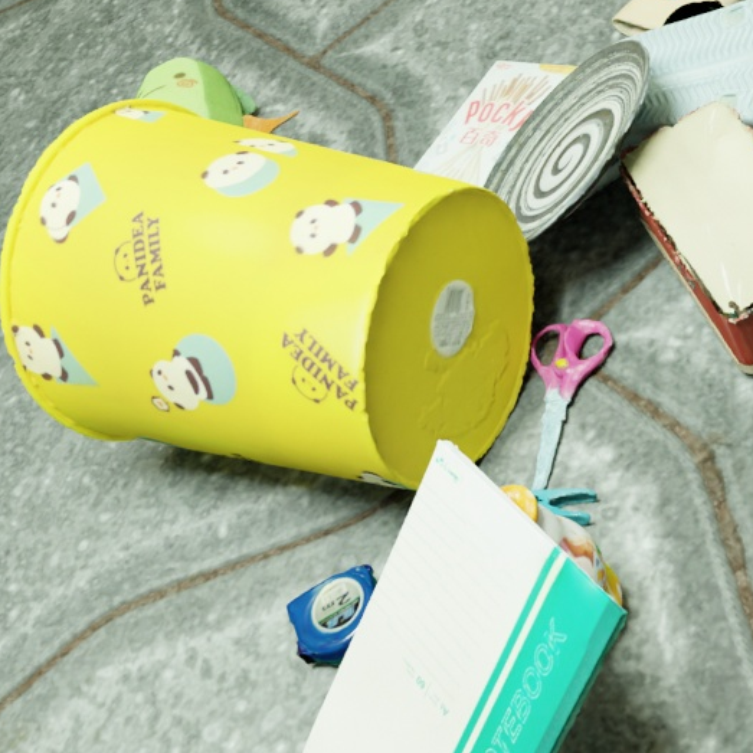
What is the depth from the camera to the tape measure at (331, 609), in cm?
77.2
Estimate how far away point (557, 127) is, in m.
0.874
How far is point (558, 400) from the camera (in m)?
0.822
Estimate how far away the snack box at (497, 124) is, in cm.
101.8
